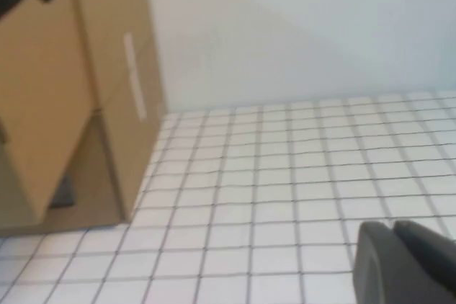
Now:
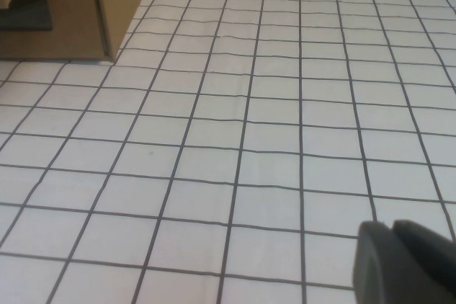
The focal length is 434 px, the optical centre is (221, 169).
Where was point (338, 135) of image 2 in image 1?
[339, 280]
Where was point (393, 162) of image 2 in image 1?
hidden
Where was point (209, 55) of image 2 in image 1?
[213, 207]
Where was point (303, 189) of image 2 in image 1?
out of view
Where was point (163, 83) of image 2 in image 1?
[174, 240]
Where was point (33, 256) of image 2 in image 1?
out of view
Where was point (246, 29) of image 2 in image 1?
[244, 175]
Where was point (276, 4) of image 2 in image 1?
[269, 147]
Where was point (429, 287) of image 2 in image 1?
on the gripper
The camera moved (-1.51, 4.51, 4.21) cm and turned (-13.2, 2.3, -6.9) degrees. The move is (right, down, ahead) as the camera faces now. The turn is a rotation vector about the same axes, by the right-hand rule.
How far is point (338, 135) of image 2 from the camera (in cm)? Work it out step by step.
Match in image 1: (339, 280)
Lens distortion: small
Corrected for the turn = (339, 280) rotated by (13.2, -2.3, 6.9) degrees = (309, 189)
Shift in y = 189 - 135 = 54 px
Pixels from centre = 189 - 169 = 20 px
Depth = (focal length * move down - pixels from centre * move ahead) / shift = (434 * 4.51 - 20 * 4.21) / 54 = (1957.34 - 84.2) / 54 = 1873.14 / 54 = 34.7 cm
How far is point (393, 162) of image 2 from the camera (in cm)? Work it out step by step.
Match in image 1: hidden, so can't triangulate
Estimated depth ≈ 33.0 cm
